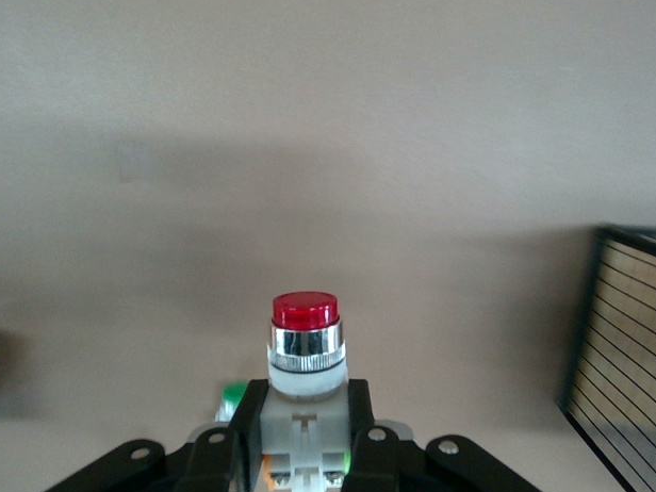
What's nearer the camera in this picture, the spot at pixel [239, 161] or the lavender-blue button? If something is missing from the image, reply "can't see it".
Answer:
can't see it
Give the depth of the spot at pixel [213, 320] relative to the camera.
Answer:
about 32.8 centimeters
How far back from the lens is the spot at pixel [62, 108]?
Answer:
about 29.0 centimeters
